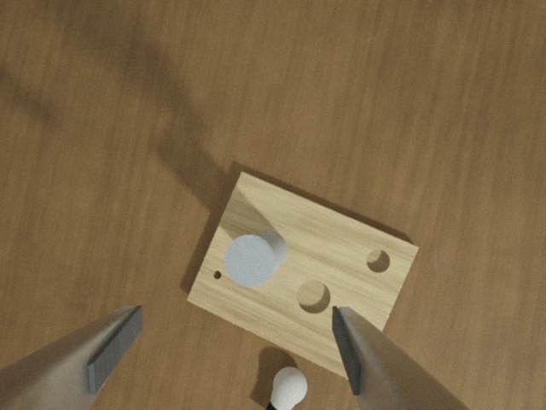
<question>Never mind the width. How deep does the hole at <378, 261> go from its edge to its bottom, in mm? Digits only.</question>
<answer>6</answer>
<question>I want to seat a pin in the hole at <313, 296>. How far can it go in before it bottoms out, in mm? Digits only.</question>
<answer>5</answer>
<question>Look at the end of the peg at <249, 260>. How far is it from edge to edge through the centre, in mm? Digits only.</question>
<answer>22</answer>
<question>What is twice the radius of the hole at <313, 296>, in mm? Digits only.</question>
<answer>19</answer>
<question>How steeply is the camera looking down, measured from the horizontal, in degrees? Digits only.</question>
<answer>83</answer>
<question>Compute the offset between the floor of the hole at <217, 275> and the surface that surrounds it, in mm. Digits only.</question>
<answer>7</answer>
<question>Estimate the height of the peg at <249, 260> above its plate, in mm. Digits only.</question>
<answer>58</answer>
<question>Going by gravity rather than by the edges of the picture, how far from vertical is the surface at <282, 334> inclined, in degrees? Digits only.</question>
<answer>90</answer>
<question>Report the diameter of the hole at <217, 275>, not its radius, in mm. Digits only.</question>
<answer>5</answer>
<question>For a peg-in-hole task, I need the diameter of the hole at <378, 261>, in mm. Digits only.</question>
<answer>13</answer>
